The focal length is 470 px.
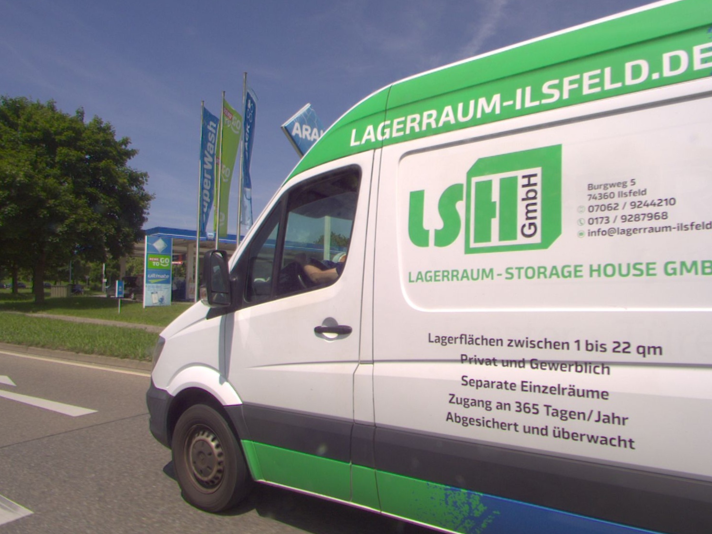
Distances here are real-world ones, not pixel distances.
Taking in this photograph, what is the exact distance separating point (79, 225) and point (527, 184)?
27.9 meters

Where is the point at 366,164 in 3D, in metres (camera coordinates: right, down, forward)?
(0.07, -0.53, 2.58)

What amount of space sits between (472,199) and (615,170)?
1.99 ft

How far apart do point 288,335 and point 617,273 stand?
5.69 feet

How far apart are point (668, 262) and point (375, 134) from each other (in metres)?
1.54

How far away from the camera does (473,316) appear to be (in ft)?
6.87

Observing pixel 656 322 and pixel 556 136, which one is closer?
pixel 656 322

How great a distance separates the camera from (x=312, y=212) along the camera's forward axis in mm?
2806

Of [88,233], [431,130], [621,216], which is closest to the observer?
[621,216]

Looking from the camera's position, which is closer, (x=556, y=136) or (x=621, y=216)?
(x=621, y=216)

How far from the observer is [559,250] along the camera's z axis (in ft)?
6.37

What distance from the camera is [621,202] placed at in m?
1.80

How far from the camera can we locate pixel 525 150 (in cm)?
209

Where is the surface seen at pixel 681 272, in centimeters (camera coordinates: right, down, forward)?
(121, 2, 167)

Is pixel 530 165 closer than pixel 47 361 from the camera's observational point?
Yes

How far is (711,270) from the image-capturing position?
1615 millimetres

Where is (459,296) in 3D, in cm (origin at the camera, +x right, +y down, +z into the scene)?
(48, 13, 216)

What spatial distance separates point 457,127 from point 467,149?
0.41 feet

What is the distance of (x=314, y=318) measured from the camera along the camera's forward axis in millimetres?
2629

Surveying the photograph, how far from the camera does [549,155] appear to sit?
2.00 meters

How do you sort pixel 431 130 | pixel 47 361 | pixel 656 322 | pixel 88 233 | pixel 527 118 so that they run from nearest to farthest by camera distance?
pixel 656 322 < pixel 527 118 < pixel 431 130 < pixel 47 361 < pixel 88 233

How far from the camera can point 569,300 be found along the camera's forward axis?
1884 mm

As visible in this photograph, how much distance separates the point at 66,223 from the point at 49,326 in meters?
14.8
